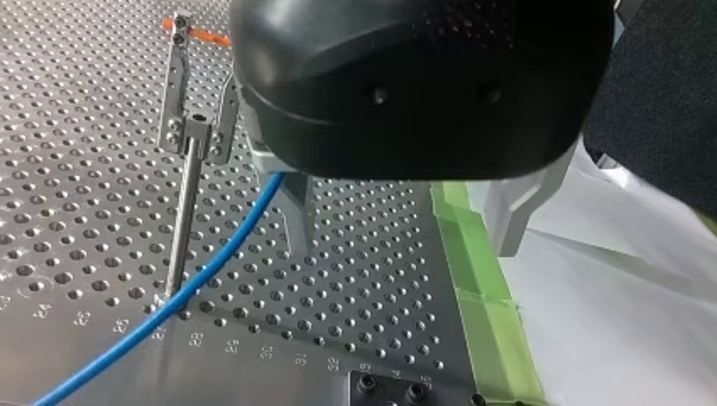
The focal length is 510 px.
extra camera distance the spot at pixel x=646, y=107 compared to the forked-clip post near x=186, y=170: 50.5 centimetres
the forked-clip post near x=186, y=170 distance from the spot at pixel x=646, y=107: 72.3 centimetres
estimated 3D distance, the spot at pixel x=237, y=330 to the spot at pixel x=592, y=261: 36.6 centimetres
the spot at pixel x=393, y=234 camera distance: 42.8 centimetres
